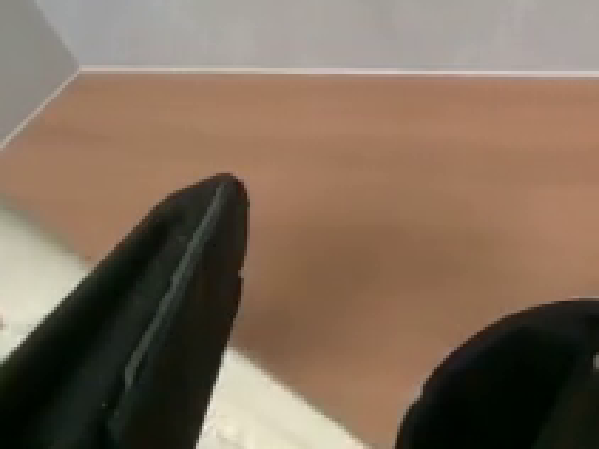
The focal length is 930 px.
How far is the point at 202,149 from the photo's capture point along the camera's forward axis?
3.429 ft

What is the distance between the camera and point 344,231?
0.876 metres

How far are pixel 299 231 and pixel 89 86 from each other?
1.406ft

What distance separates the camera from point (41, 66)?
1177mm

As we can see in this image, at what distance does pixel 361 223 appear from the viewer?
874 millimetres

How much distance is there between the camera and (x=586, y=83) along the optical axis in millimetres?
818

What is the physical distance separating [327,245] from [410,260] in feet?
0.317

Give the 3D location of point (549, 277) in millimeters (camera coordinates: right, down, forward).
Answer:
(197, 43, 716)

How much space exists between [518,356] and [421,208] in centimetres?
45.8

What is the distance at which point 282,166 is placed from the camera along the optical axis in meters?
0.977

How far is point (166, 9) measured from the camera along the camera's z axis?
1075 millimetres

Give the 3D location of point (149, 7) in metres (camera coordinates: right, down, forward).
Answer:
(-0.158, -0.240, 1.093)

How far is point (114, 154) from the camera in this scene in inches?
44.03

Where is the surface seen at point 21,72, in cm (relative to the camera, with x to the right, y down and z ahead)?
(-30.6, -17.3, 116.2)

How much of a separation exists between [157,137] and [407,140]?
1.100 ft

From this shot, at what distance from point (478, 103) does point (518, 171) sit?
0.328ft

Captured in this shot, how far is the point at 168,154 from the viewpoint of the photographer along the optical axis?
1.084 m
